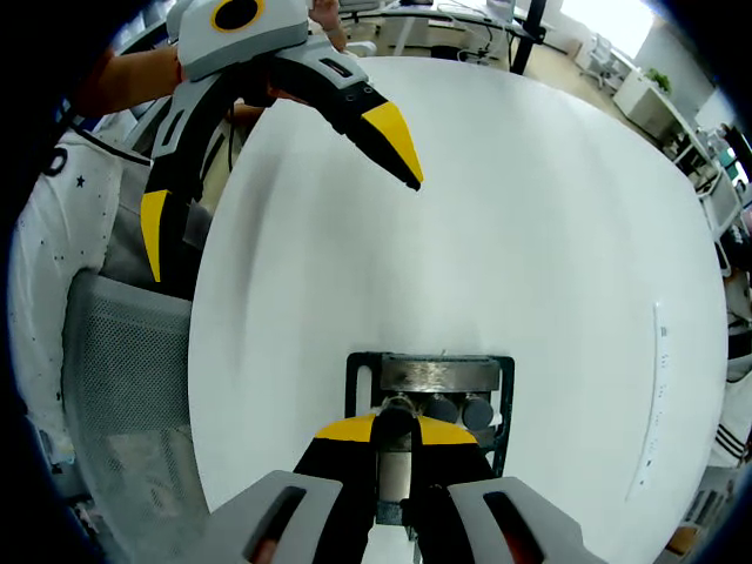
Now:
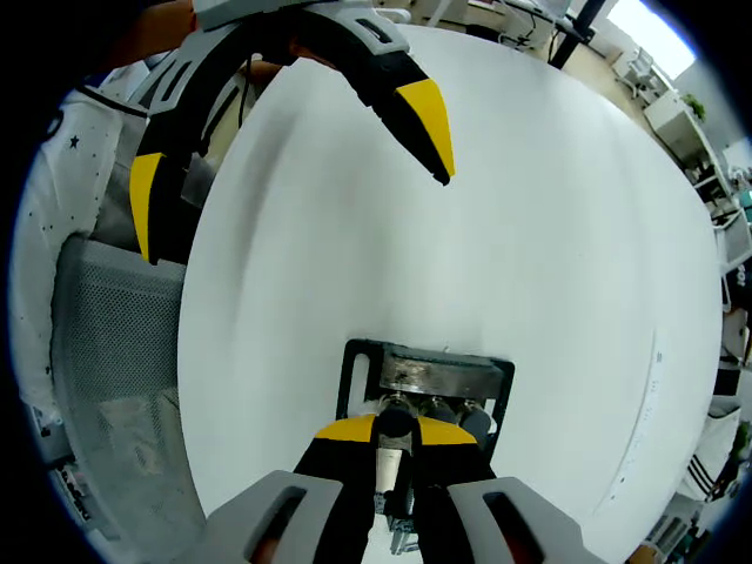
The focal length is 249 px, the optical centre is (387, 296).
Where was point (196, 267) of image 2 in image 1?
[202, 301]
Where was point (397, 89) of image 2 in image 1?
[363, 115]
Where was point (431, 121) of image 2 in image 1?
[391, 139]
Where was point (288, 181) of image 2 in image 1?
[280, 213]
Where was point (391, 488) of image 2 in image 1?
[406, 495]
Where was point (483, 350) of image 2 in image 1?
[481, 350]
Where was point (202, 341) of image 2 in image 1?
[211, 369]
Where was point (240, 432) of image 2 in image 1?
[253, 455]
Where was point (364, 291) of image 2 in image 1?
[360, 306]
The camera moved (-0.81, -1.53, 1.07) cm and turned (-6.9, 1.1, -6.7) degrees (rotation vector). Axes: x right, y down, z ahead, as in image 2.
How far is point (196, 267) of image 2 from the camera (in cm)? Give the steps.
Match in image 1: (202, 301)
Lens distortion: too large to triangulate
Estimated depth ≈ 19.4 cm
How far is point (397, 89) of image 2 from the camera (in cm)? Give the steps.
Match in image 1: (363, 115)
Lens distortion: too large to triangulate
Estimated depth ≈ 7.4 cm
